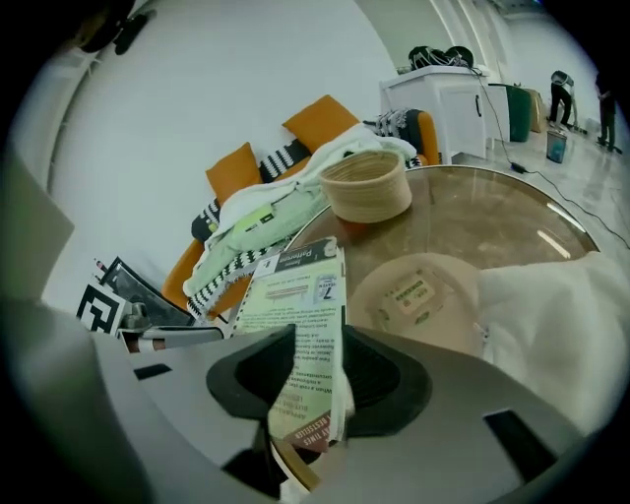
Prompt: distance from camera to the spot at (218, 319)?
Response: Relative to the camera, the spot at (218, 319) sits at a depth of 1073 mm.

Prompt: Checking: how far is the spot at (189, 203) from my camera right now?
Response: The distance between the camera and the spot at (189, 203) comes out to 948 mm.

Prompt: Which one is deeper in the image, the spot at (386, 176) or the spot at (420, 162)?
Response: Between the spot at (420, 162) and the spot at (386, 176), the greater distance from the camera belongs to the spot at (420, 162).

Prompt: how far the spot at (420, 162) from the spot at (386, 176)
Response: Straight-line distance, the spot at (420, 162) to the spot at (386, 176): 591 mm.

